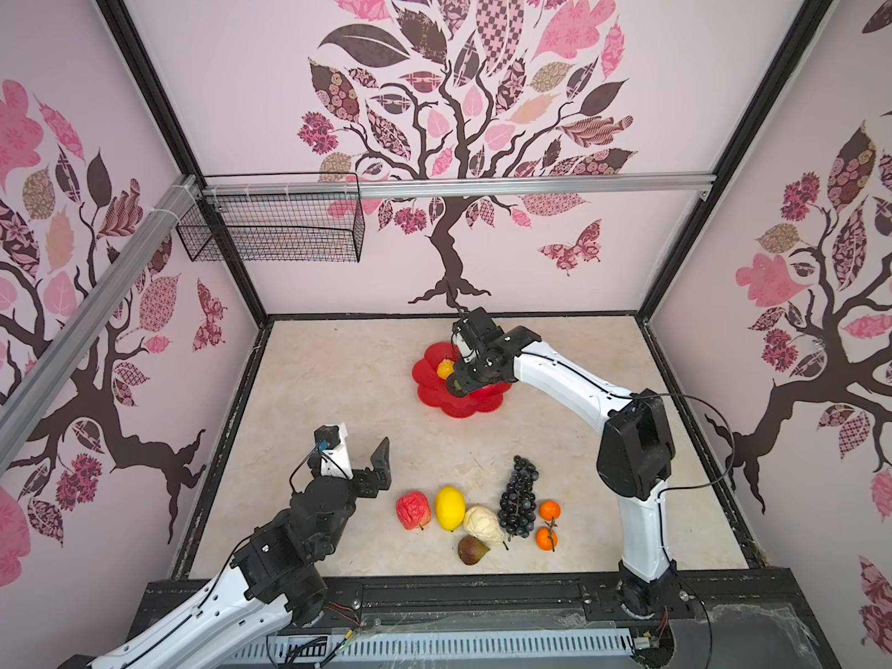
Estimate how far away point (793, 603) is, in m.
0.755
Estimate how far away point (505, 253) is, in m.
1.134
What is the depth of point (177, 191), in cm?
84.7
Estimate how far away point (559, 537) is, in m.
0.830
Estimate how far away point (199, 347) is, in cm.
96.8
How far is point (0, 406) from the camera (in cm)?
52.0
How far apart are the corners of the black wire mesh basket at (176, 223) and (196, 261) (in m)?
0.082
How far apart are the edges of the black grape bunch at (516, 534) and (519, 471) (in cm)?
12.6
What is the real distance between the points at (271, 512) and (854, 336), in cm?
95.4
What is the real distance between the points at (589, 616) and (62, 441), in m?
0.920
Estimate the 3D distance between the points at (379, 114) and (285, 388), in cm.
69.4
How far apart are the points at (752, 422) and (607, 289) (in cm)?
53.8
